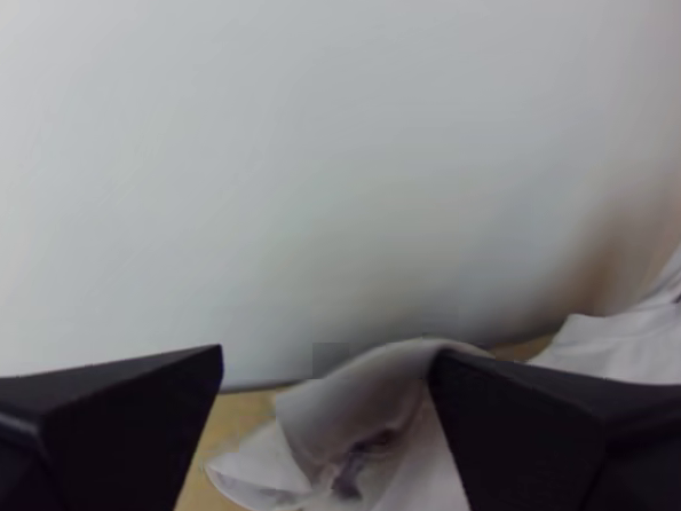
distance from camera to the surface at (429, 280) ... 458 millimetres
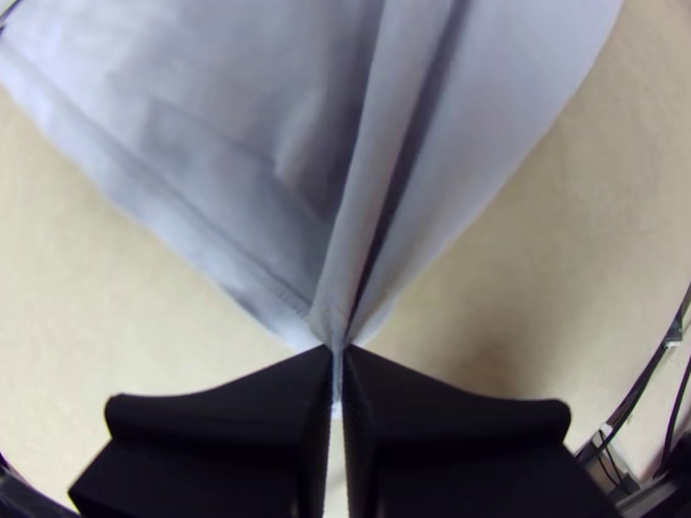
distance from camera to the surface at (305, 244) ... 119 millimetres
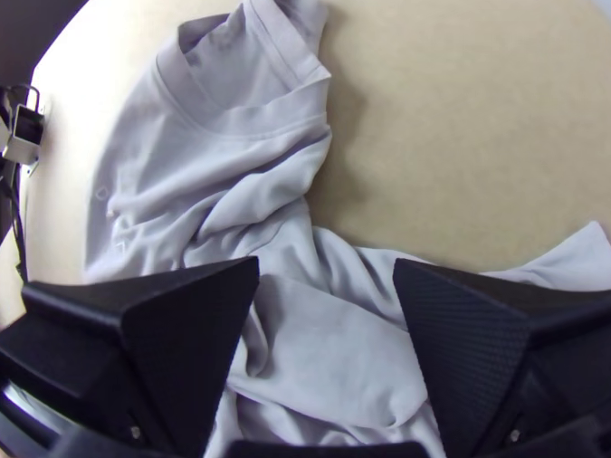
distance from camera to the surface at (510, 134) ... 150 millimetres
